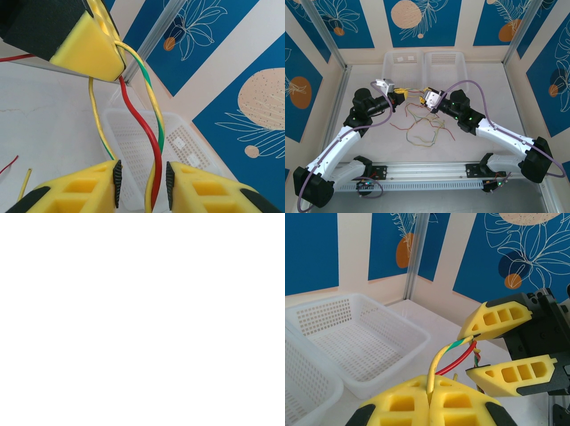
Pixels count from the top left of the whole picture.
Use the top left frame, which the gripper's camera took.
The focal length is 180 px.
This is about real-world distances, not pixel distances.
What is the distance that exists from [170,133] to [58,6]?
23.92 inches

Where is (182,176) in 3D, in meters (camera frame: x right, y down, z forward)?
(0.017, 0.029, 0.072)

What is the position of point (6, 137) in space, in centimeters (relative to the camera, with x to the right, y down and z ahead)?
(-28.2, 6.5, 36.2)

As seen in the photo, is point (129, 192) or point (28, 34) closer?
point (28, 34)

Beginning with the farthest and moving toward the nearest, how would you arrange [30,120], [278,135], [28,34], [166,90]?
[166,90] > [278,135] > [30,120] > [28,34]

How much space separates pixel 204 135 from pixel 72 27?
580 mm

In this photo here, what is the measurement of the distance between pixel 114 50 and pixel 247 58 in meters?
0.539

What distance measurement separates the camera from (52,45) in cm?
9.5

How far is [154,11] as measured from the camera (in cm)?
70.2

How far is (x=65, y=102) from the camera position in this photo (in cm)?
52.7

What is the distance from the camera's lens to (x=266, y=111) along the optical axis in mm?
474

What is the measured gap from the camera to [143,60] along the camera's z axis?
834 millimetres

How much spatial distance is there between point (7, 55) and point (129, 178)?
0.561 metres

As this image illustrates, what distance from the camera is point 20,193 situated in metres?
0.307

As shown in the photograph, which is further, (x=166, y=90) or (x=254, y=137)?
(x=166, y=90)

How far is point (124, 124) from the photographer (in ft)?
1.654

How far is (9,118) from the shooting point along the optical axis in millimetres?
394

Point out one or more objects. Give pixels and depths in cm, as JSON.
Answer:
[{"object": "white baskets", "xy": [187, 142], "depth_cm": 61.5}]
